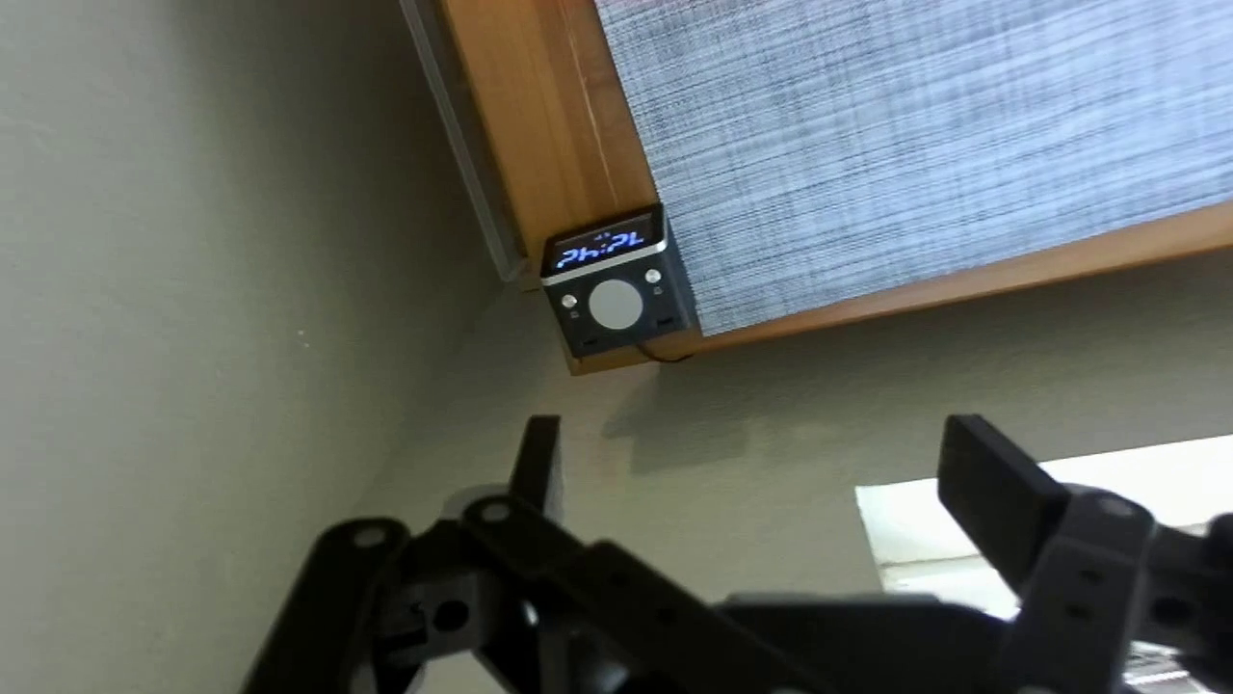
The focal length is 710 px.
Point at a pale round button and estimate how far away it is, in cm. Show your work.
Position in the image: (616, 306)
Opposite edges: (596, 285), (635, 323)
Apparent size = √((635 - 596)² + (323 - 285)²) = 54 px
Actual size ≈ 4.0 cm
Distance from the camera = focal length × actual size / apparent size = 710 × 4.0 / 54 = 52.6 cm
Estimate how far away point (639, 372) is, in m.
0.768
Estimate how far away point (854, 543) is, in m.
0.475
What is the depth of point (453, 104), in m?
1.076
